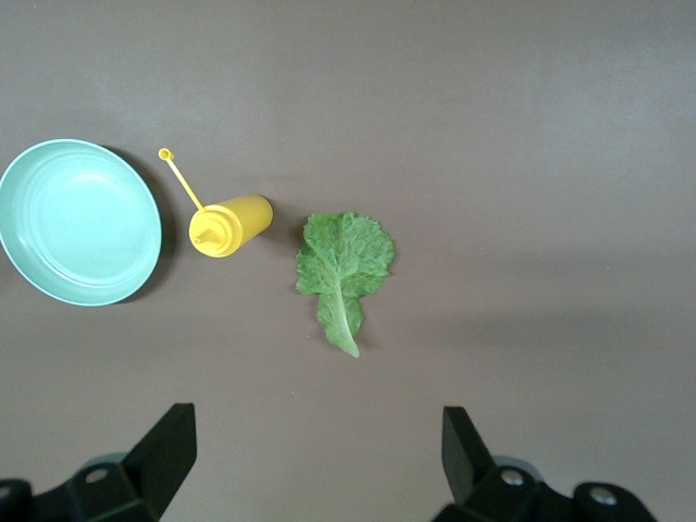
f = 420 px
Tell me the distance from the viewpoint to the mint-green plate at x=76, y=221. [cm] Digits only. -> 51.2
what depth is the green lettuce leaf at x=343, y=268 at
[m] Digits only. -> 0.496
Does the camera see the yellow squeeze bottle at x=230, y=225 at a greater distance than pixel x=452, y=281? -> no
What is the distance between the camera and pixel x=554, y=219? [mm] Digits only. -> 497
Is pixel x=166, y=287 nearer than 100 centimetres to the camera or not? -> yes
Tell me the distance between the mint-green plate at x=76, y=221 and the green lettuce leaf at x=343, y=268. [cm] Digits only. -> 33.2
